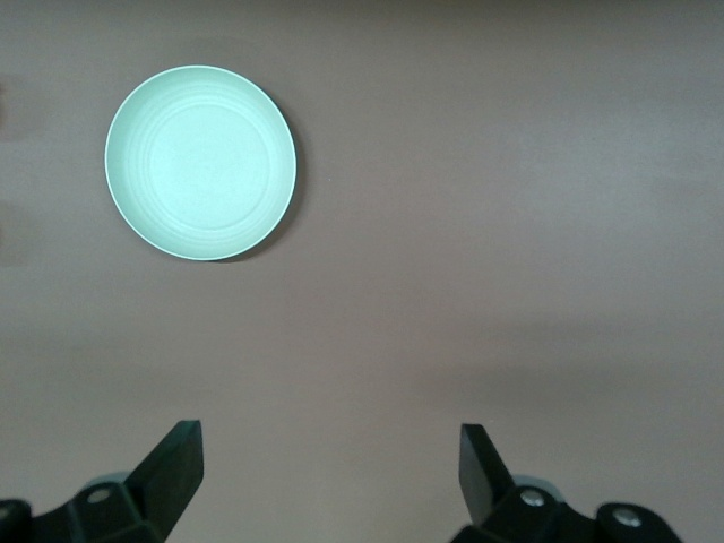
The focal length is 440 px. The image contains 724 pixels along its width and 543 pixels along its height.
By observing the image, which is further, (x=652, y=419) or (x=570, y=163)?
(x=652, y=419)

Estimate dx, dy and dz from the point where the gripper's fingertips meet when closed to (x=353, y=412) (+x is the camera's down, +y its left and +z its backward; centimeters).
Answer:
(12.5, 0.4, -41.8)

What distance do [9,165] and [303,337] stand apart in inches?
16.68

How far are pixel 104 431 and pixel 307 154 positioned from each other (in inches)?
17.95

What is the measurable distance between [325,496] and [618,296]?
1.553 feet

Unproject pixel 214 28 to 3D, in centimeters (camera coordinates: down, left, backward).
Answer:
(-29.5, 18.2, -52.3)

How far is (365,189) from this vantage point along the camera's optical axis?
54.8 cm

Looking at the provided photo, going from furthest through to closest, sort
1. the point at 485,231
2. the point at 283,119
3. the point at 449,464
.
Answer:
1. the point at 449,464
2. the point at 485,231
3. the point at 283,119

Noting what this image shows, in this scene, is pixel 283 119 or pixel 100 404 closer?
pixel 283 119

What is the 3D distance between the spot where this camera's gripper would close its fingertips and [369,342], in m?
0.408

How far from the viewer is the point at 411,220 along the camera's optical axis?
55.2 centimetres

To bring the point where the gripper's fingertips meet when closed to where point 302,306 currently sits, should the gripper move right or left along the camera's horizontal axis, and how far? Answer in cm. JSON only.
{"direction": "left", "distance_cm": 6.9}

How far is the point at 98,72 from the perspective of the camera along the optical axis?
52.8 cm

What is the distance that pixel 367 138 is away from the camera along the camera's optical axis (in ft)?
1.772

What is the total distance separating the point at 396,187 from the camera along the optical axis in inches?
21.55

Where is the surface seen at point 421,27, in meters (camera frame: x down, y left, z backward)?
(-0.297, -0.068, -0.525)

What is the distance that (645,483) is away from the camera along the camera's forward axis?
597mm

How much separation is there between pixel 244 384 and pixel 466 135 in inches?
16.82

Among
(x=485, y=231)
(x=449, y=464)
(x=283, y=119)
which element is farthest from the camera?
(x=449, y=464)

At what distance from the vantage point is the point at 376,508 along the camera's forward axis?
0.599 m

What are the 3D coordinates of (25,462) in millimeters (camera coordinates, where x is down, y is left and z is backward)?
(255, 458, -585)

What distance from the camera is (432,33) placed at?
0.526 meters

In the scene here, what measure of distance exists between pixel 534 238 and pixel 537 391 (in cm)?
20.5

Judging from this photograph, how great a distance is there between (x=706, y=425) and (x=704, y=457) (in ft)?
0.149

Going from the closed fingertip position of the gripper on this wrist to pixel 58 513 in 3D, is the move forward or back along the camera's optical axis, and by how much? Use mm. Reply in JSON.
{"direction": "back", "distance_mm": 59}

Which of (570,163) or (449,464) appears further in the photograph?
(449,464)

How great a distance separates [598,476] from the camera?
59.5 cm
